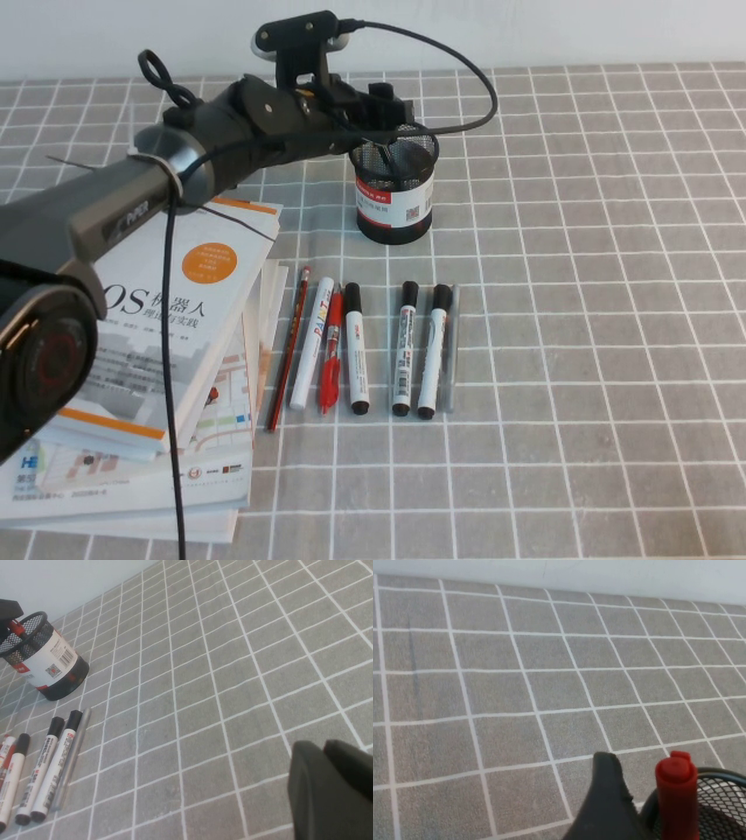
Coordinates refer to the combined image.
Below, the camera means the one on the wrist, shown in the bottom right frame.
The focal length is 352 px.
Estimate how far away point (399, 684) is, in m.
0.235
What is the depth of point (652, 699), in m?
0.302
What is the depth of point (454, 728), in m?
0.228
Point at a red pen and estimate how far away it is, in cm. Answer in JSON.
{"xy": [675, 793], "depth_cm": 10.7}
